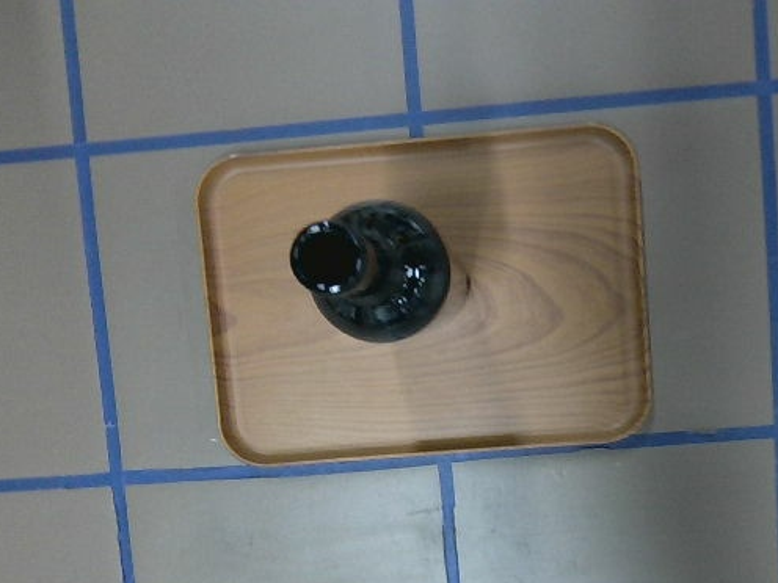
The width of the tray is 22 cm.
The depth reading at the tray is 52 cm.
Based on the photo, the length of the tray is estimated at 31 cm.
